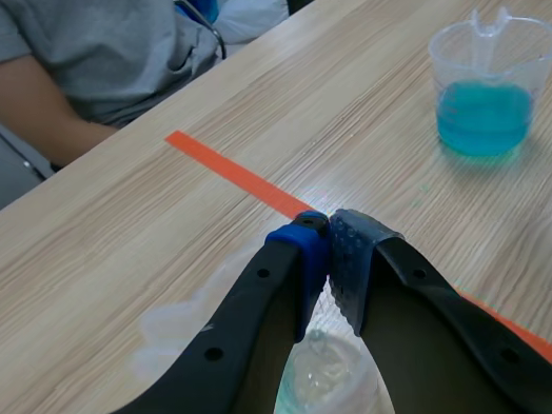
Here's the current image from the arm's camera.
Operator: Guess how far pixel (286, 30) is from the lens. Reply in plain English.
Robot: The camera is 56.6 cm from pixel (286, 30).
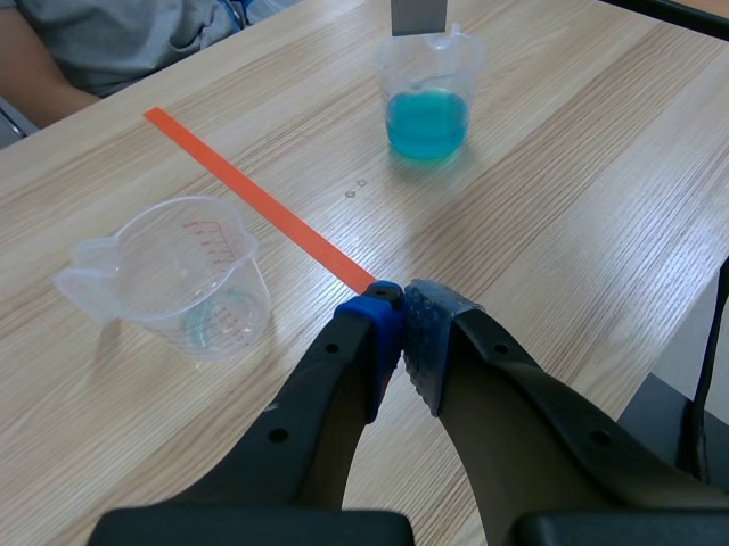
Operator: Guess how far pixel (415, 55) is from the lens. Reply in plain English.
Robot: The camera is 41.6 cm from pixel (415, 55).
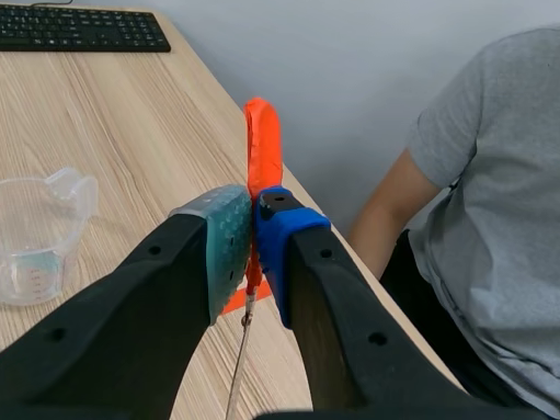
Operator: Guess how far pixel (457, 0) is from the lens. Reply in plain English.
Robot: The camera is 75.5 cm from pixel (457, 0).
